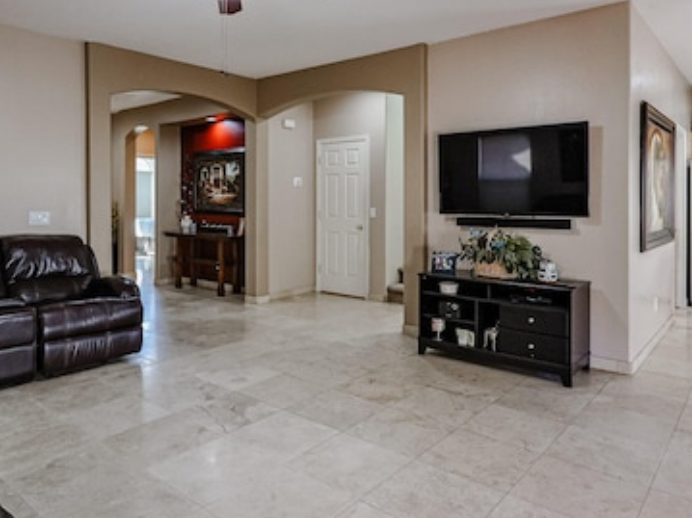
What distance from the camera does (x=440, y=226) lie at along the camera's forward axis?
5.04 m

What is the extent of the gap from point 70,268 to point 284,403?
2.34 meters

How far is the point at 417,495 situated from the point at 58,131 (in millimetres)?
4289

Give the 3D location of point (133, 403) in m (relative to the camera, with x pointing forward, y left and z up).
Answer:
(3.55, 1.37, -0.91)

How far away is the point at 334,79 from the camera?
5.61 m

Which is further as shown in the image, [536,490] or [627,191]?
[627,191]

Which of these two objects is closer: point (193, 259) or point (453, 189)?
point (453, 189)

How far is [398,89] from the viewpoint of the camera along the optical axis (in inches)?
203

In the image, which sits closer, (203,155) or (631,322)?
(631,322)

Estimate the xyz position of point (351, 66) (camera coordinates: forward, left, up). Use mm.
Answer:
(5468, -55, 2021)

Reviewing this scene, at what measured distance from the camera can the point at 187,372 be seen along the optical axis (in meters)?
4.15

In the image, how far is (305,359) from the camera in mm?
4521

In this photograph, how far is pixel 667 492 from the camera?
8.53 ft

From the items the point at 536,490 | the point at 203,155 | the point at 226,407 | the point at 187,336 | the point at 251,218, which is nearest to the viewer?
the point at 536,490

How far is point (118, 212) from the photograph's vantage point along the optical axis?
8.79 metres

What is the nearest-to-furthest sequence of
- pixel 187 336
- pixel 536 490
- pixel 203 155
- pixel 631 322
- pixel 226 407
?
1. pixel 536 490
2. pixel 226 407
3. pixel 631 322
4. pixel 187 336
5. pixel 203 155

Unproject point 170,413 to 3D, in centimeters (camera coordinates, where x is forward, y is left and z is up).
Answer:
(340, 108, -93)

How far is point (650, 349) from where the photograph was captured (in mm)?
4770

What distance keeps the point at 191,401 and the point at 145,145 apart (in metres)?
9.68

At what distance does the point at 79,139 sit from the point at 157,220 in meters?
3.77

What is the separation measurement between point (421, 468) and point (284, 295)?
4.62 m

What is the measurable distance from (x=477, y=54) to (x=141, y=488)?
13.4ft

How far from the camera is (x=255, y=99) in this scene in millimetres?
6514
